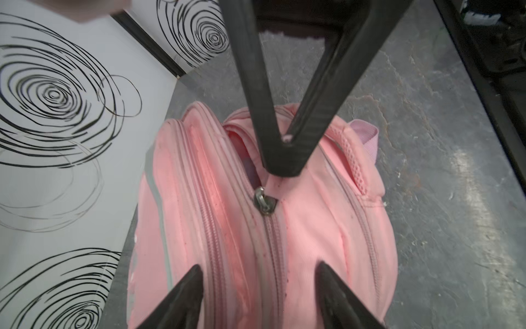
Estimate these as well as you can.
Lateral avoidance of the bag seen at (353, 243): which direction should the gripper move?
left
If the bag seen at (353, 243) stays put, which way does the zipper slider seen at (265, 202) go to reach it, right or left?
right
